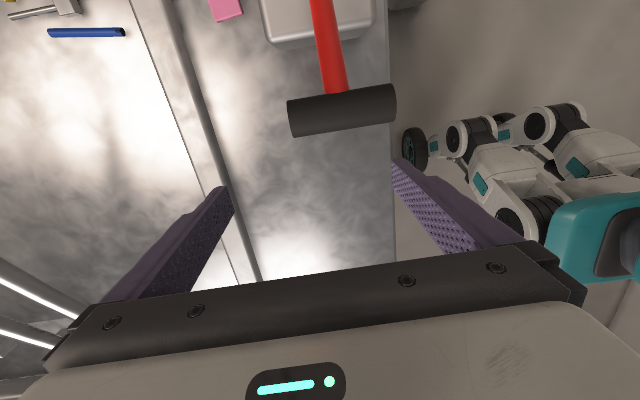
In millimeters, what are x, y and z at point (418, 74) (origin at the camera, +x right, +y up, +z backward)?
(432, 550, -1143)

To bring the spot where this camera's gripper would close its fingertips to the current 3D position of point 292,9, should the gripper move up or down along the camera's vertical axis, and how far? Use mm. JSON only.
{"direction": "up", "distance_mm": 244}

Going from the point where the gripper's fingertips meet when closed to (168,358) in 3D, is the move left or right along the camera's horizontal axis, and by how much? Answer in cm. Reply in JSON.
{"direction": "left", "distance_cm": 2.7}

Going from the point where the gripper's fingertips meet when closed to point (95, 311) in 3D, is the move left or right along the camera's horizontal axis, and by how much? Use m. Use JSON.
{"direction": "left", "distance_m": 0.060}

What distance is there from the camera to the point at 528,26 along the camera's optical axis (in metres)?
1.077

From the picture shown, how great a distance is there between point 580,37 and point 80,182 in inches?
72.08

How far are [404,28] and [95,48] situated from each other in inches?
41.37

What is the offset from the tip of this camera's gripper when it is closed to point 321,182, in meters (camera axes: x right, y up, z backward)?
(0.011, 0.029, -0.390)

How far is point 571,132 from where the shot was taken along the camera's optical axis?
735 millimetres

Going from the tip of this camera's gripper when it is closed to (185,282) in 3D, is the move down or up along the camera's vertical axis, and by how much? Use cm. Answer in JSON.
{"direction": "down", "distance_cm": 5.2}

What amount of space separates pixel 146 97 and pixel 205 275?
45.0 cm

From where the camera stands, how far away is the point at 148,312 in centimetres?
7.5

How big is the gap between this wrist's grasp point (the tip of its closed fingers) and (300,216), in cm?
43.1

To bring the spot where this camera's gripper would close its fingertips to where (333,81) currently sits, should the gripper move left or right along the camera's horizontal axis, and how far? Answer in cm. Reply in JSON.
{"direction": "right", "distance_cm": 2.0}

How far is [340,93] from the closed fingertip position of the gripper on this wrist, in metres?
0.098

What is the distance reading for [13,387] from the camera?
2.704 ft

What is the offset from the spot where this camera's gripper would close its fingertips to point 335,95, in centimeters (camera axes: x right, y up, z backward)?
(2.2, 8.6, -3.4)

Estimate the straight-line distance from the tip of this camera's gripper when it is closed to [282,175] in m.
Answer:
0.390

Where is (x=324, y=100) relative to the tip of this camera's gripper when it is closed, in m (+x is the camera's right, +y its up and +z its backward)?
(0.012, 0.081, -0.032)

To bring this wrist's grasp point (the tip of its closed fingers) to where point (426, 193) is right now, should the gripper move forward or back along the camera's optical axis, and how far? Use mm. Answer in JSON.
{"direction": "back", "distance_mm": 67}
